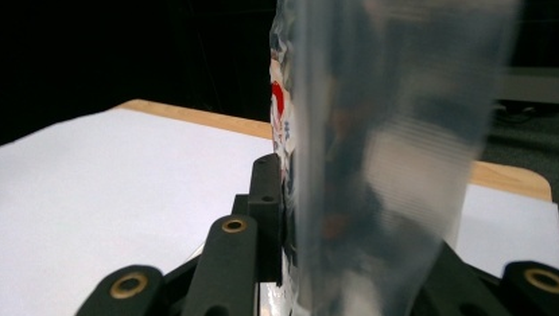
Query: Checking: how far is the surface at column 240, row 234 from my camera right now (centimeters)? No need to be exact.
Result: 7 cm or so.
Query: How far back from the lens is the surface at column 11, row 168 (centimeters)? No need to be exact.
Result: Estimated at 44 cm.
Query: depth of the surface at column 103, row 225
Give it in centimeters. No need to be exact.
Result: I'd estimate 31 cm.
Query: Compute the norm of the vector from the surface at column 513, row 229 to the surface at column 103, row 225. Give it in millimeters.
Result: The distance is about 396 mm.
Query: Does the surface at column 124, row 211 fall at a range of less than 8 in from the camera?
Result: no
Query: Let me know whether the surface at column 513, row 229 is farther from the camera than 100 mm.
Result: yes
